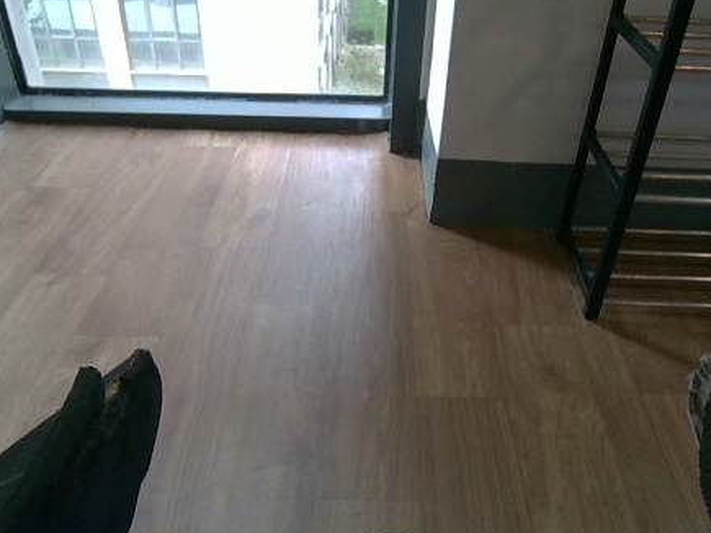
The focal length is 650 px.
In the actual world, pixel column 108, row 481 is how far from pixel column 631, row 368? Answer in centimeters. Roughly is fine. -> 78 cm
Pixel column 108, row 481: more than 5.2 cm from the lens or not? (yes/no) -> yes
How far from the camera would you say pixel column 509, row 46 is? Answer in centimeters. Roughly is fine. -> 85 cm
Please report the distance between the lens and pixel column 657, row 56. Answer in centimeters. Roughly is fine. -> 62 cm
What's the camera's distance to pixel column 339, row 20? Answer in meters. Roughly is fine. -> 1.35 m
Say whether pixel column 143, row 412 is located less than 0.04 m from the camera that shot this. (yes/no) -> no
